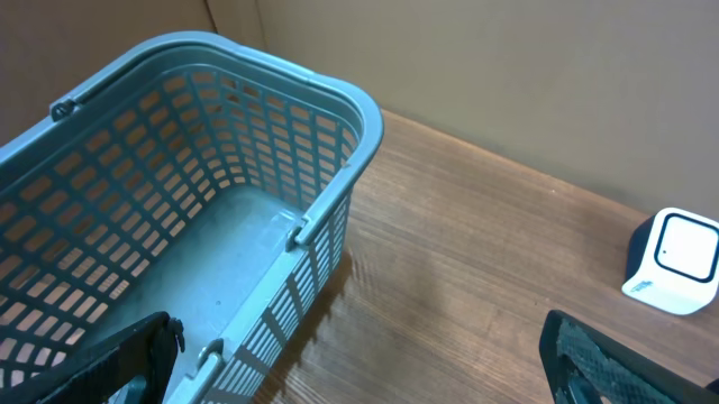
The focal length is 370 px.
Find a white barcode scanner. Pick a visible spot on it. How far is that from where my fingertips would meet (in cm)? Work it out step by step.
Where the fingertips would meet: pixel (356, 331), depth ≈ 9.5 cm
White barcode scanner: pixel (672, 281), depth ≈ 48.4 cm
Forward = object depth - fingertip depth = 48.4 - 9.5 = 38.9 cm
Right of the fingertips ≈ 42.1 cm
Down from the fingertips ≈ 7.2 cm
Distance = √(forward² + right² + down²) = √(38.9² + 42.1² + 7.2²) = 57.8 cm
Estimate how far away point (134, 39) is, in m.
0.553
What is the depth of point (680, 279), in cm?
48.3
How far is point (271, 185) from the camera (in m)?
0.569
